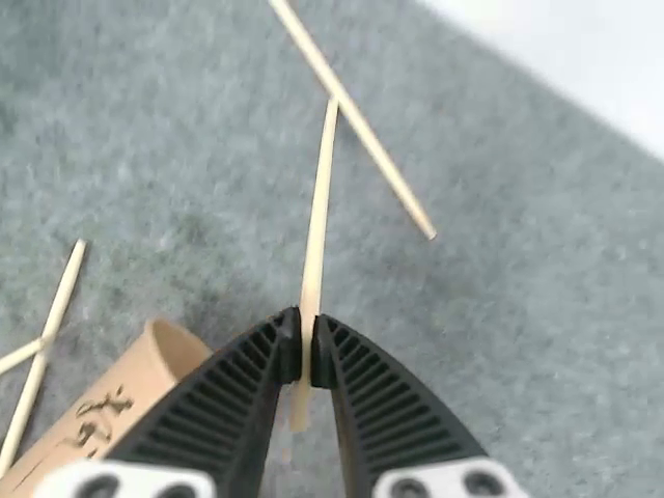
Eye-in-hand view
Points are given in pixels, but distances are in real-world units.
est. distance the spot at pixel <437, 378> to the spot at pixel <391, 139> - 13.8 centimeters
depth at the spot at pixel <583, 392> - 28.5 centimeters
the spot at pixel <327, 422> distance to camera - 24.2 centimeters
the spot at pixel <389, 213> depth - 26.8 centimeters
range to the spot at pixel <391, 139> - 27.5 centimeters
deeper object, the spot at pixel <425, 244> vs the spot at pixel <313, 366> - the spot at pixel <425, 244>
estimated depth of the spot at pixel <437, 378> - 26.1 centimeters
